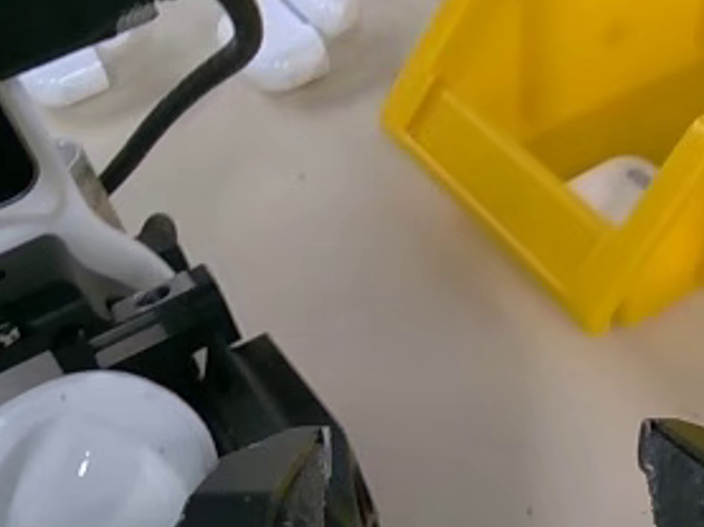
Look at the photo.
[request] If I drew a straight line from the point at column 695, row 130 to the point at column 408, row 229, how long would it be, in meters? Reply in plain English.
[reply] A string stretched from the point at column 695, row 130 to the point at column 408, row 229 would measure 0.118 m.
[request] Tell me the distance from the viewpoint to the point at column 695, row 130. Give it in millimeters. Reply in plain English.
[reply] The point at column 695, row 130 is at a depth of 268 mm.
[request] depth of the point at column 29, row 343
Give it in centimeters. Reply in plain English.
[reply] In this image, the depth of the point at column 29, row 343 is roughly 15.1 cm.
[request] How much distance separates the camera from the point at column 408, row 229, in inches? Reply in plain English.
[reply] The camera sees the point at column 408, row 229 at a depth of 14.1 in.
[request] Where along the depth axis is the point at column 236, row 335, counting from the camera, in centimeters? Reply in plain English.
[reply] Along the camera's viewing axis, the point at column 236, row 335 is 16.8 cm out.
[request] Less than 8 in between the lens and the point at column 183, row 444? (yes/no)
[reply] Yes.
